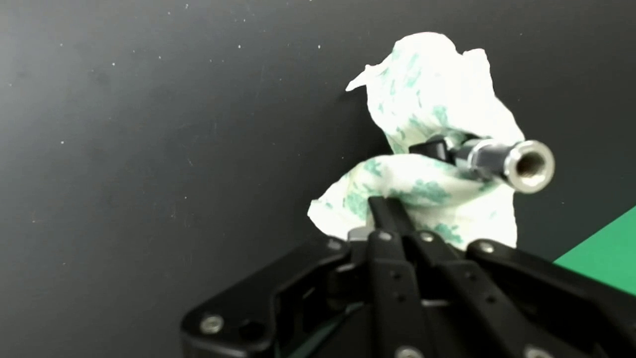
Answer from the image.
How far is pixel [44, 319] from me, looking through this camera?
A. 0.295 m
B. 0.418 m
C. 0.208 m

A

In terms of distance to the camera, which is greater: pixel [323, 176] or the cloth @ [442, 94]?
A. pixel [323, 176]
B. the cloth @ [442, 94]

A

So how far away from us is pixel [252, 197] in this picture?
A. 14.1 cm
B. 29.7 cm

B

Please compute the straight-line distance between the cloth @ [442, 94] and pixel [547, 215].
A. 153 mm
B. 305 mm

B

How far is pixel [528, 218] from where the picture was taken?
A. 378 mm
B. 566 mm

A

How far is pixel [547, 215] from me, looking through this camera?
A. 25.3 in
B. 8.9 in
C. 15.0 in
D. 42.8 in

C

